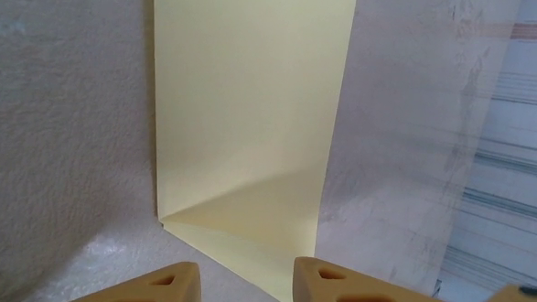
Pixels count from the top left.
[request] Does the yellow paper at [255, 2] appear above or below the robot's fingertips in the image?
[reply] above
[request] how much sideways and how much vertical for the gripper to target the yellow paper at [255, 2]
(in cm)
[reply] right 0.4, then up 6.2
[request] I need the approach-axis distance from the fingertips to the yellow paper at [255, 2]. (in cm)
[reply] 6.0
